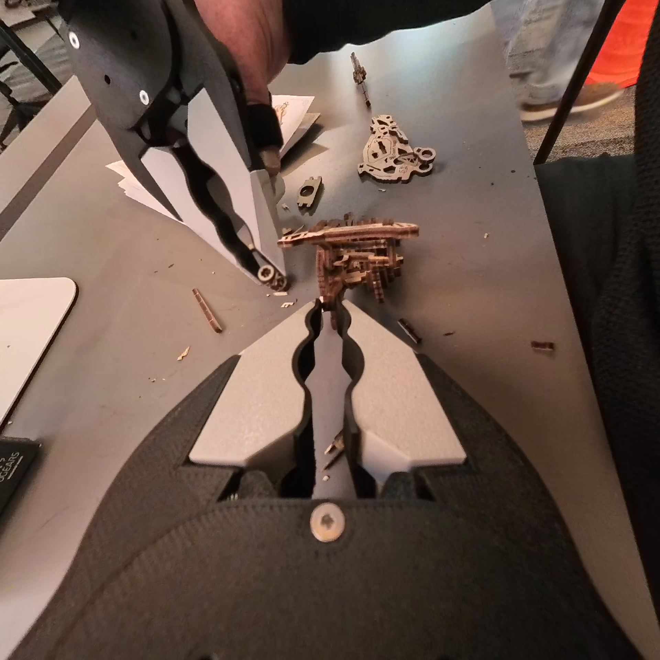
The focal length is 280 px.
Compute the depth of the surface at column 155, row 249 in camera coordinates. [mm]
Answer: 264
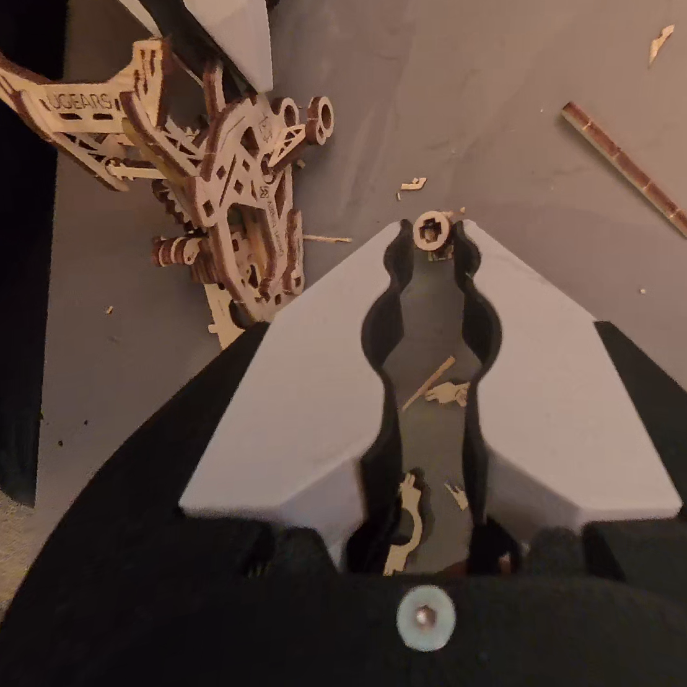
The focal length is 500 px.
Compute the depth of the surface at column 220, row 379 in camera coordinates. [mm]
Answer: 88
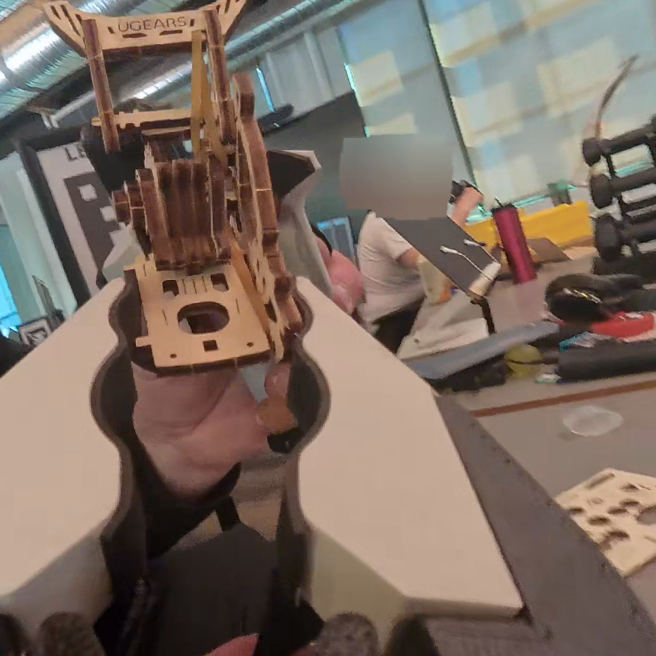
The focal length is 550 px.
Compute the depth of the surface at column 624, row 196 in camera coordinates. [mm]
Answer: 1221
